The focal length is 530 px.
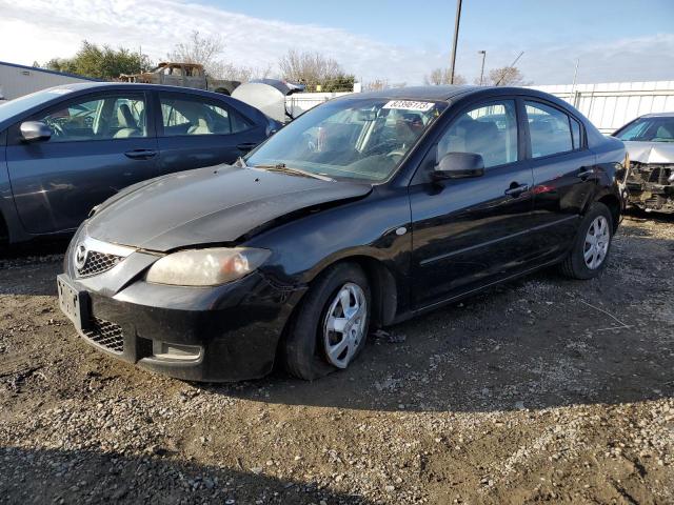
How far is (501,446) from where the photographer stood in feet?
8.19

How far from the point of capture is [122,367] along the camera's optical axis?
3.03m

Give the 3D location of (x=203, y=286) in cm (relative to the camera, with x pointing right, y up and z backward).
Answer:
(-62, -16, -246)

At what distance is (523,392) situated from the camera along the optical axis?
297 centimetres

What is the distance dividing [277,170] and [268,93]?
15520mm

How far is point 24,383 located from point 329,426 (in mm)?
1650

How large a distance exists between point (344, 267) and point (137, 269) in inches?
41.4

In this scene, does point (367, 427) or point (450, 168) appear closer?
point (367, 427)

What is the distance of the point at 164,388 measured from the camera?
2.84 meters

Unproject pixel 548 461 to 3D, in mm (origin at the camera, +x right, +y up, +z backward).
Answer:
(955, -946, -2404)

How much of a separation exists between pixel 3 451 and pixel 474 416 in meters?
2.19

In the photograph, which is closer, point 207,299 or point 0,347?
point 207,299

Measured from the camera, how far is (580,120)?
4664 mm

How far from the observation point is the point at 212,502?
2.07 metres

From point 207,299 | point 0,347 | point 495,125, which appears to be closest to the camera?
point 207,299

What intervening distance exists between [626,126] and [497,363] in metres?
7.28

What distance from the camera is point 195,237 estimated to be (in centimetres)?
258

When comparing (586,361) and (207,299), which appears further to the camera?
(586,361)

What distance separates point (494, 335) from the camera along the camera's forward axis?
145 inches

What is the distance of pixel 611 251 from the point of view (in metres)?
5.93

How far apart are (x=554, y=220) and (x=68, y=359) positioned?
3600 mm

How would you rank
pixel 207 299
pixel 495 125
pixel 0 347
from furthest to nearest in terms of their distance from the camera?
pixel 495 125 > pixel 0 347 > pixel 207 299

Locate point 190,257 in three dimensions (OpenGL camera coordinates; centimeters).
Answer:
(-70, -2, -252)
